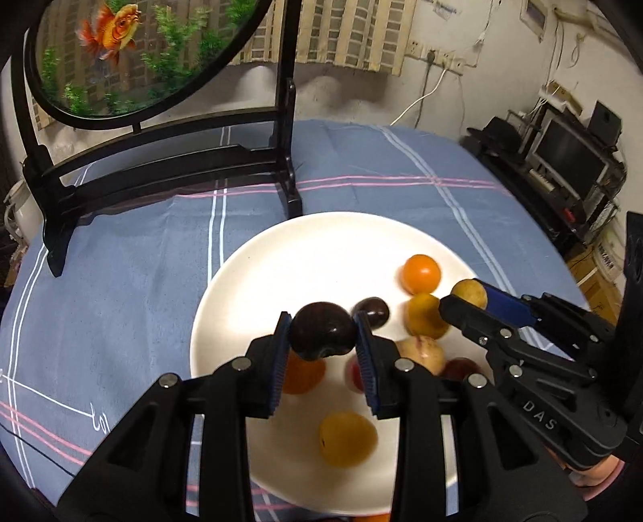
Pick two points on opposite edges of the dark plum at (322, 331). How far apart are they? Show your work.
True span ≈ 2.5 cm
Edges: (316, 302), (327, 356)
Span in pixels = √((327 - 316)² + (356 - 302)²) = 55 px
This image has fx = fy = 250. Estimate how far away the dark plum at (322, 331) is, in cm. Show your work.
Distance = focal length × true span / span in pixels = 250 × 2.5 / 55 = 11.4 cm
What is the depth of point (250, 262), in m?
0.199
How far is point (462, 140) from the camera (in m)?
1.046
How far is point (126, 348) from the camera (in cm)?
15.1
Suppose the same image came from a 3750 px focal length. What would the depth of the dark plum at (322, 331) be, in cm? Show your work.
Distance = focal length × true span / span in pixels = 3750 × 2.5 / 55 = 170.5 cm
